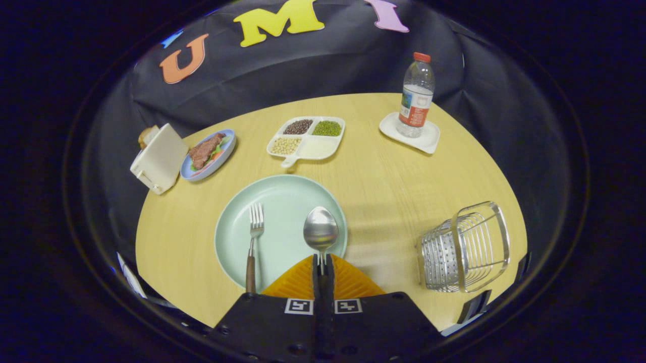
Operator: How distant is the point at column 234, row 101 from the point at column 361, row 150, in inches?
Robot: 25.7 inches
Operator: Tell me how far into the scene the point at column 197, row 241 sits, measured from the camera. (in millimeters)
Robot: It's 221 millimeters away.
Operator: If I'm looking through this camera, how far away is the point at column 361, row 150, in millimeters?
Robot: The point at column 361, row 150 sits about 322 millimeters away.
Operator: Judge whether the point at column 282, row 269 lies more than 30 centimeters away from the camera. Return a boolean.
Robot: false
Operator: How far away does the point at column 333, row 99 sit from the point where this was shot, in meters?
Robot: Close to 0.503 meters.
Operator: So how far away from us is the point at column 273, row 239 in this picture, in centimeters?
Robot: Around 21.6 centimeters.
